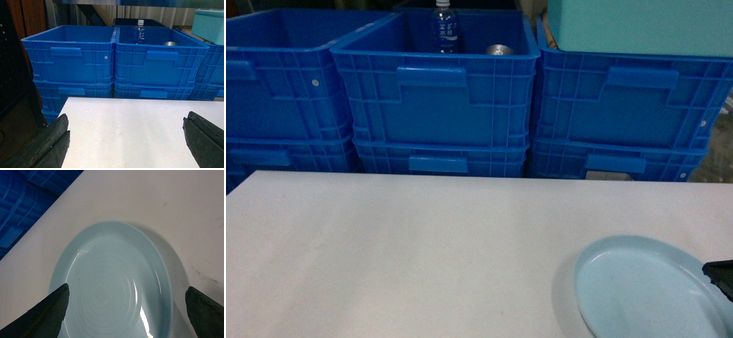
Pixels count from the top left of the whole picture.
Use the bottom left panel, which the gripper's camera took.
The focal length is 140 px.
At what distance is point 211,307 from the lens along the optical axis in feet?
0.252

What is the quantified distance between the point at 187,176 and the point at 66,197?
238mm

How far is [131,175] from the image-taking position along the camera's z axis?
7.98 inches

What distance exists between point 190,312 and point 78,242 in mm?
173

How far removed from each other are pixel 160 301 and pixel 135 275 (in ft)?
0.125

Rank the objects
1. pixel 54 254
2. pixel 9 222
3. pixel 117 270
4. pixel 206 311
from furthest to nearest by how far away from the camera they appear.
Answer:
pixel 9 222 → pixel 54 254 → pixel 117 270 → pixel 206 311

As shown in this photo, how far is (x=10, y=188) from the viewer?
29.6 centimetres

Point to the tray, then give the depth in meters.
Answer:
[108,281], 0.180 meters

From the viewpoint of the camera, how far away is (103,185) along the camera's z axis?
0.236m

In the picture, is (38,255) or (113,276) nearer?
(113,276)

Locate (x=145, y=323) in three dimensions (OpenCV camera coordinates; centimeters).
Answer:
(3.1, 6.7, 14.0)

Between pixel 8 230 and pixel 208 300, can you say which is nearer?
pixel 208 300

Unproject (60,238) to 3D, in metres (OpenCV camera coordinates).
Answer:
(-0.103, -0.035, 0.274)

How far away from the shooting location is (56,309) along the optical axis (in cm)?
8.1

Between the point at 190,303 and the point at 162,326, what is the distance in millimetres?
49

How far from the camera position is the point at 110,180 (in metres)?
0.228

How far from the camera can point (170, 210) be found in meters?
0.155

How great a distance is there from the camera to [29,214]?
354 millimetres
